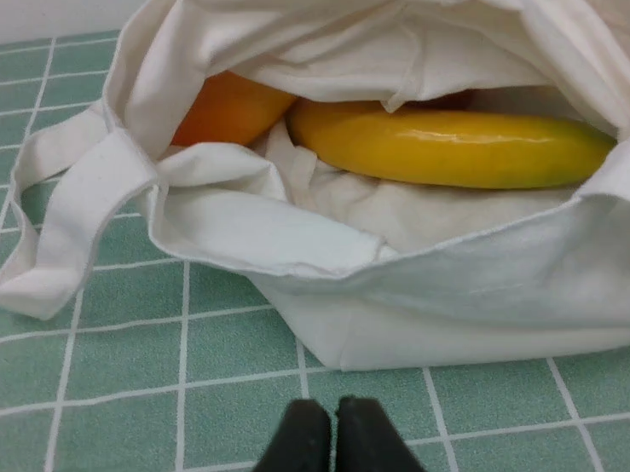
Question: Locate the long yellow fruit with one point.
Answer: <449, 148>

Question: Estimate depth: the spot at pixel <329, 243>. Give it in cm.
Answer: About 26.8 centimetres.

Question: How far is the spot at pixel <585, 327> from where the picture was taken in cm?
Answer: About 27.0 centimetres.

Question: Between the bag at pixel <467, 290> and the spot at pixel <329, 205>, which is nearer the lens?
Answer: The bag at pixel <467, 290>.

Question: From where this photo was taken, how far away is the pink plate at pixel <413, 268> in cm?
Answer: I can't see the pink plate here.

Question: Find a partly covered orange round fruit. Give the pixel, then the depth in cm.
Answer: <228, 107>, 35.3 centimetres

